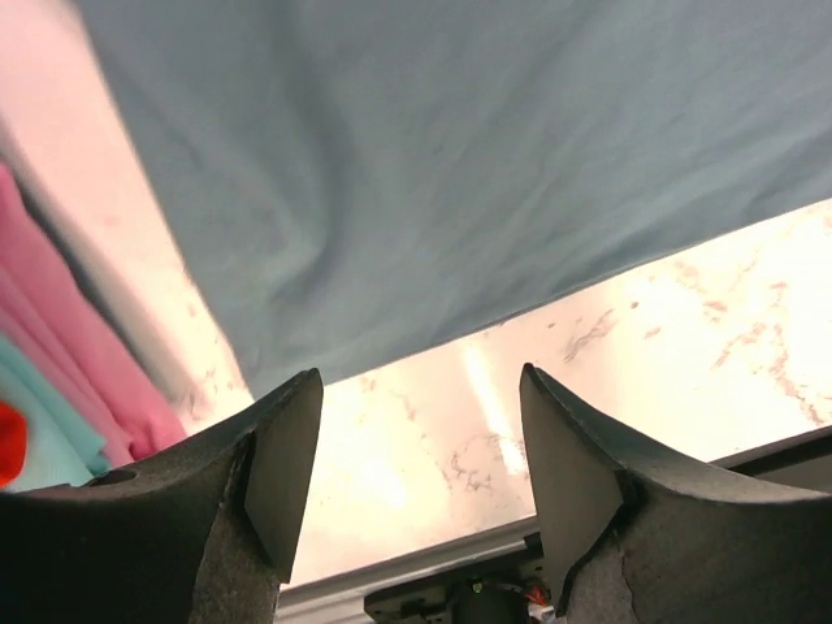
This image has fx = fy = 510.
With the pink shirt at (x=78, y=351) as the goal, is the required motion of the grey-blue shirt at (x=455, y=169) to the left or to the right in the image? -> Left.
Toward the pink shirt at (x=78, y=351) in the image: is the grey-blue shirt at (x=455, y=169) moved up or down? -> Down.
